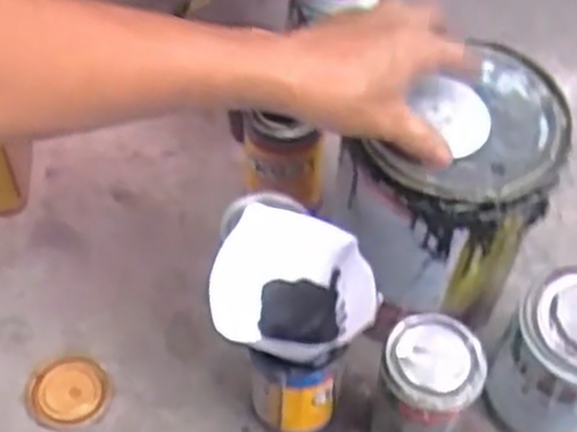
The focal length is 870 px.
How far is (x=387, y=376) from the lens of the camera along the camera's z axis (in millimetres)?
601

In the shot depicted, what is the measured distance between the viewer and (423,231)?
0.609 meters

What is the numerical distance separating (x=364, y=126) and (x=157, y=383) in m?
0.323

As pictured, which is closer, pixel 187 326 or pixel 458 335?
pixel 458 335

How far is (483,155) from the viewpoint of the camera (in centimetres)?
60.9

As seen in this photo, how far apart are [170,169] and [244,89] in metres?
0.414

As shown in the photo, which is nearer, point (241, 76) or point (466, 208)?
point (241, 76)

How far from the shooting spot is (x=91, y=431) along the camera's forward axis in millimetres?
698

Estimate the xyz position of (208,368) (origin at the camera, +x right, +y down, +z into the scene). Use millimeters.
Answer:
(-67, 130, 738)

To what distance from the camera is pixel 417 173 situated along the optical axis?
0.596 m

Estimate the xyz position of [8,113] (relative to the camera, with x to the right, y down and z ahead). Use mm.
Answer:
(-132, -48, 424)

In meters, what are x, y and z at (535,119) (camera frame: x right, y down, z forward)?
(0.179, -0.070, 0.630)

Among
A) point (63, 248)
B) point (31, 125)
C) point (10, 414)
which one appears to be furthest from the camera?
point (63, 248)

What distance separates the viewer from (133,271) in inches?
31.31

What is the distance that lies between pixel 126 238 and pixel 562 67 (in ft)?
1.573

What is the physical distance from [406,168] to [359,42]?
11.2 cm

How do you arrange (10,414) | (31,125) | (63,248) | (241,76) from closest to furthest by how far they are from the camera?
(31,125)
(241,76)
(10,414)
(63,248)

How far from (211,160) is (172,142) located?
4.4cm

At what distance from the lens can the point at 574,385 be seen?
1.985 feet

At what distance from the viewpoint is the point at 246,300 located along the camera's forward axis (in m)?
0.607

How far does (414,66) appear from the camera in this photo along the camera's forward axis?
1.775 ft

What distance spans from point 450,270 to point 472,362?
2.89 inches

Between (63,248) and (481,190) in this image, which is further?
(63,248)
